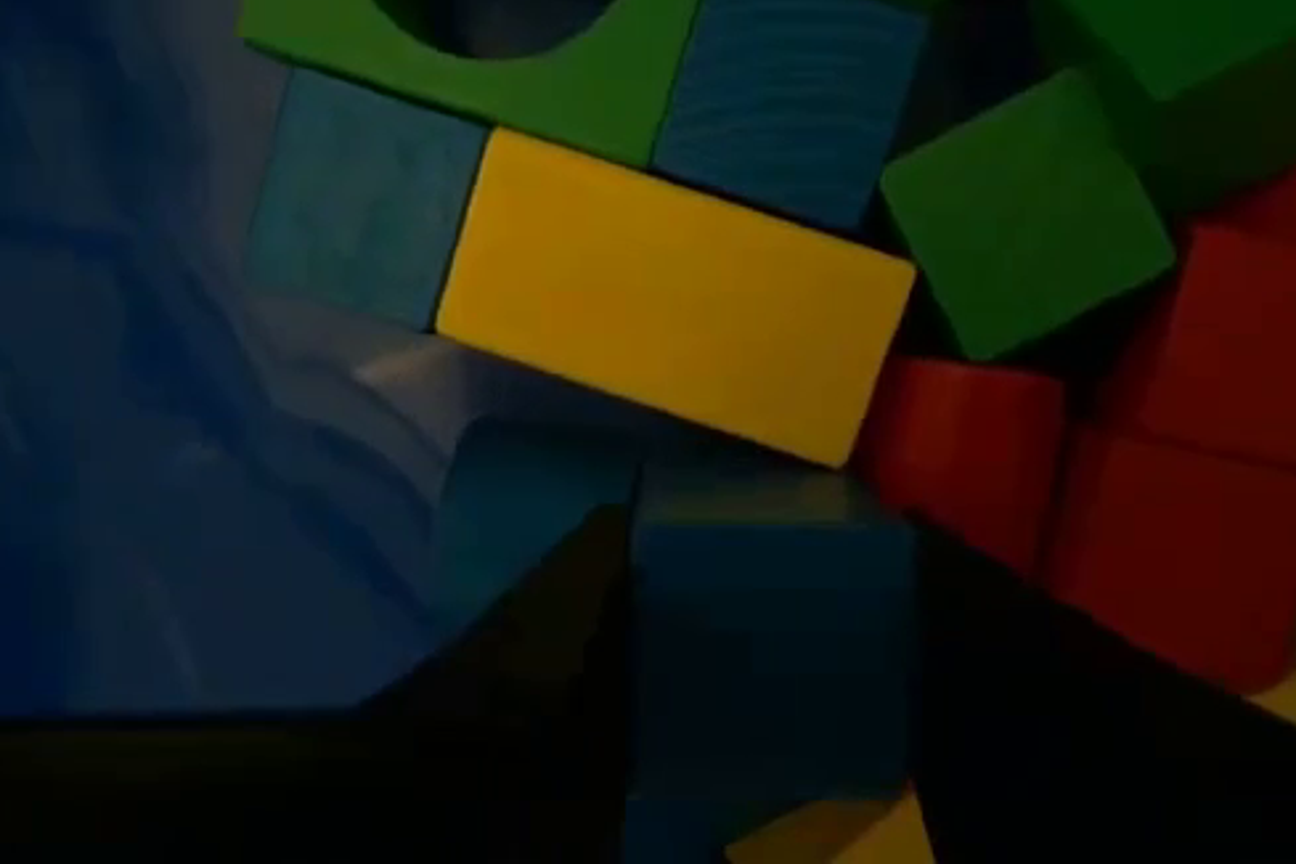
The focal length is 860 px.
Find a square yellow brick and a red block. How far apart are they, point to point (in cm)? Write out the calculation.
Square yellow brick: pixel (634, 284), depth ≈ 11.3 cm
Red block: pixel (960, 443), depth ≈ 11.0 cm
Gap across the image ≈ 4.6 cm
Depth gap = 11.3 - 11.0 = 0.3 cm
Total distance = √(gap across the image² + depth gap²) = √(4.6² + 0.3²) = 4.6 cm
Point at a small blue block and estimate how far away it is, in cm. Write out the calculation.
Pixel: (377, 157)
Edge pixels: (333, 303), (391, 96)
Span in the image = √((391 - 333)² + (303 - 96)²) = 215 px
Physical span ≈ 2.8 cm
Distance from the camera = focal length · physical span / span in the image = 860 · 2.8 / 215 = 11.2 cm
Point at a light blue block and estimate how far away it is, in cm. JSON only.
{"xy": [769, 555], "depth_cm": 8.5}
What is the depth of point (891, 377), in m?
0.116
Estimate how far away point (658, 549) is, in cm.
8.4
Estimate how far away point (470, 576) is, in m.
0.121
